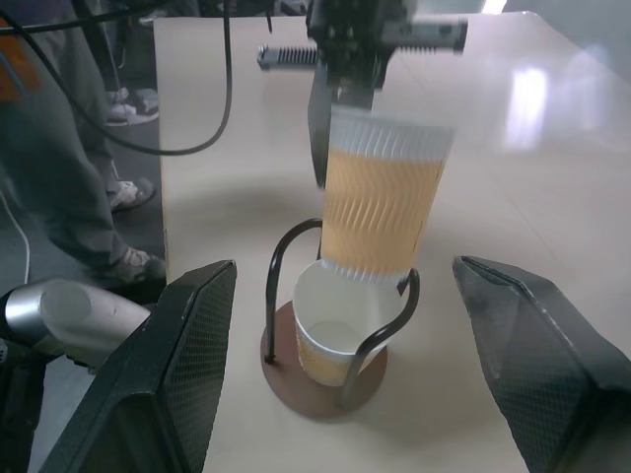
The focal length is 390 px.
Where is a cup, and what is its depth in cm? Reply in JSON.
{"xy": [386, 162], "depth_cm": 16.8}
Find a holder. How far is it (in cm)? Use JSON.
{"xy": [310, 398], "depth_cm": 29.8}
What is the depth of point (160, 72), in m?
0.541
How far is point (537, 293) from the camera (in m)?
0.073
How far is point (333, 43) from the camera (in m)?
0.196
